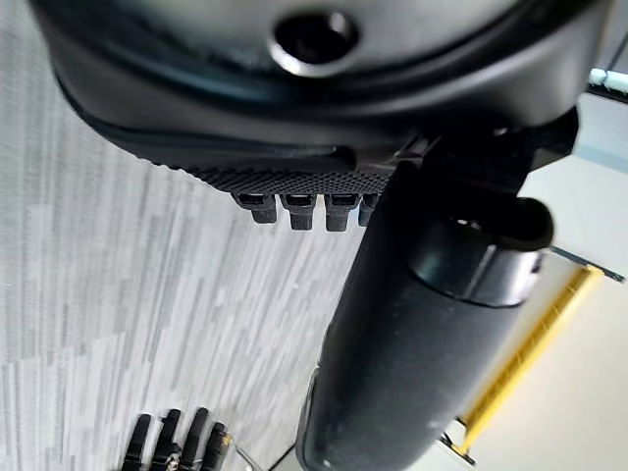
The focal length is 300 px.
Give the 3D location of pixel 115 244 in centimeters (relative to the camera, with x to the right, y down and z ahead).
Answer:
(-47.1, -0.8, 66.5)

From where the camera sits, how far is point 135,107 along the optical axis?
0.174 feet

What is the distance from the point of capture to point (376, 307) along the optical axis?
0.061 m

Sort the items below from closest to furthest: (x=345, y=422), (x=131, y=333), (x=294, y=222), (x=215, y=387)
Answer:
(x=345, y=422), (x=294, y=222), (x=131, y=333), (x=215, y=387)

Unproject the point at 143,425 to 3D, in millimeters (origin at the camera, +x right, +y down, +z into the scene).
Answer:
(-166, 161, 271)

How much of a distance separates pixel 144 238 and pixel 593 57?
2.707 ft

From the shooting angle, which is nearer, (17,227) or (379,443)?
(379,443)

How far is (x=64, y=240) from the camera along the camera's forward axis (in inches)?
22.67

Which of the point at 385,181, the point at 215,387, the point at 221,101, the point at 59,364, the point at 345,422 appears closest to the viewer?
the point at 221,101

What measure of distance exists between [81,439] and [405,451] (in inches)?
46.65

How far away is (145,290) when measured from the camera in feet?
2.602

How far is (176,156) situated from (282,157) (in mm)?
23

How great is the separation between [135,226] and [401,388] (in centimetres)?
77.0

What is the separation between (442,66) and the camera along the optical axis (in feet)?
0.147

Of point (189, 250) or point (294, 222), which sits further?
point (189, 250)

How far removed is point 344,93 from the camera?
49 mm

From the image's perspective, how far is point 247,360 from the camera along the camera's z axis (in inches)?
57.57

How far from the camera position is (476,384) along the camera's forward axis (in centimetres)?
6.7

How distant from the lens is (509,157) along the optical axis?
5.6cm

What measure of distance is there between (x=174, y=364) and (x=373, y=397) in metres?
1.166

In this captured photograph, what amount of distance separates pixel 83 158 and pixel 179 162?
63.8 cm

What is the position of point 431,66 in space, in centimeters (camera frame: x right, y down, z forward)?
(1.6, -2.8, 4.5)

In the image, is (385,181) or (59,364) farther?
(59,364)
